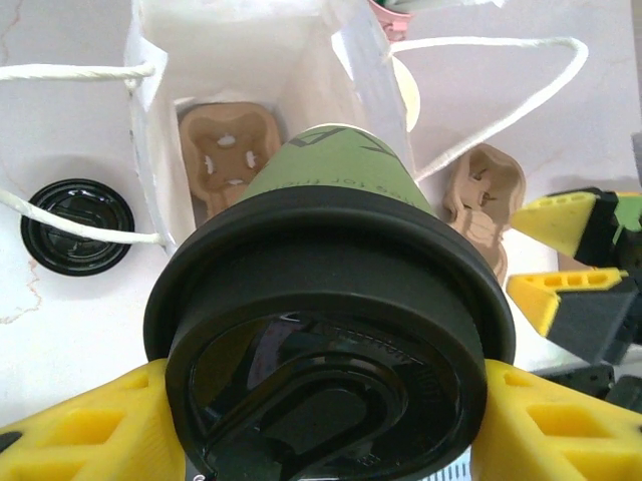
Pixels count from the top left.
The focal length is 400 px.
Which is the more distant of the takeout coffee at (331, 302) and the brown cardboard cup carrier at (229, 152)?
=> brown cardboard cup carrier
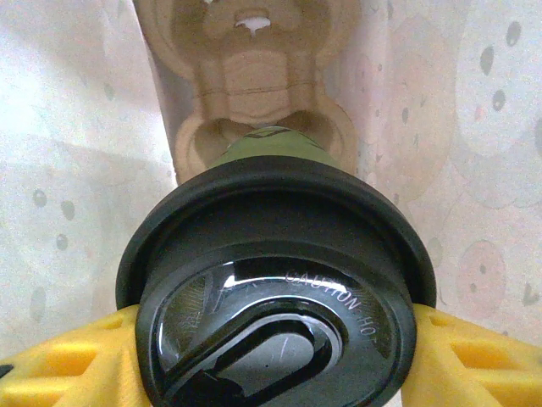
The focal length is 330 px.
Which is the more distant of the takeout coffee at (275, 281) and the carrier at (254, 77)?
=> carrier
